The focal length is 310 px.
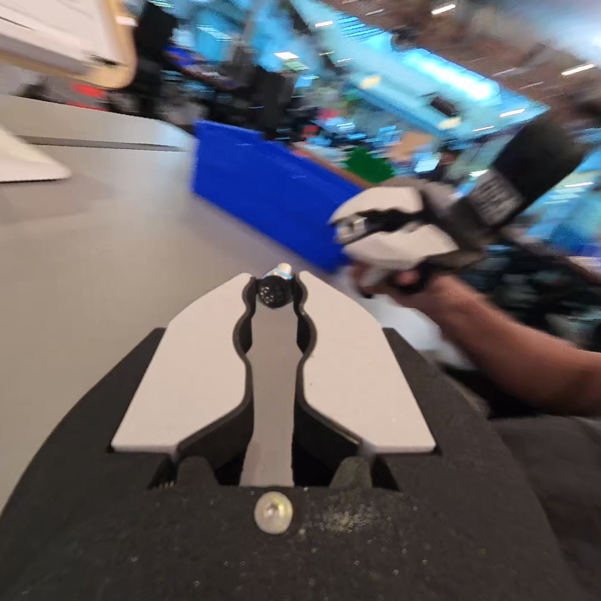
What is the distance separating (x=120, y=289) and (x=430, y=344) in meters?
0.382

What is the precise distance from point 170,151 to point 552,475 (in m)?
0.725

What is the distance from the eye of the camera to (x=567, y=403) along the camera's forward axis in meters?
0.395

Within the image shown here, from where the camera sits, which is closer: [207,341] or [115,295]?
[207,341]

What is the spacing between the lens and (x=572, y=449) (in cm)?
26.0

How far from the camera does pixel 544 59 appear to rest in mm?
4815

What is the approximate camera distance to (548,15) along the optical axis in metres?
3.165

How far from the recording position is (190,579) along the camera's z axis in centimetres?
4.1

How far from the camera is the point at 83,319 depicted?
20.5 centimetres

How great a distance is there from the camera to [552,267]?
2.419 meters

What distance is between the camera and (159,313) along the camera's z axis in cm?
24.3

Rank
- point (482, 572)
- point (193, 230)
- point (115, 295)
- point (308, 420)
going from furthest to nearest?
point (193, 230) → point (115, 295) → point (308, 420) → point (482, 572)

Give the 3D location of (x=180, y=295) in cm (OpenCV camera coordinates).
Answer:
(-11.2, -0.5, 27.3)

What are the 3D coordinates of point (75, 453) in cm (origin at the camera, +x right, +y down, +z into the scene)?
(-4.5, 3.0, 5.8)

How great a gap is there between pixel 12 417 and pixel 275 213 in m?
0.371

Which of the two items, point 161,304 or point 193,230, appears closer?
point 161,304

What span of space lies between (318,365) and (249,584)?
1.86 inches

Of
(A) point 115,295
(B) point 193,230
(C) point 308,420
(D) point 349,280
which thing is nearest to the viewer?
(C) point 308,420

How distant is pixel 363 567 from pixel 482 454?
0.111 feet

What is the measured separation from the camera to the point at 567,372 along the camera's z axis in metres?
0.394

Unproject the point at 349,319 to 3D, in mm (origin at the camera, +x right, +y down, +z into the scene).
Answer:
(15, 6, 99)

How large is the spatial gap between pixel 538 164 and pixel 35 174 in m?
0.462
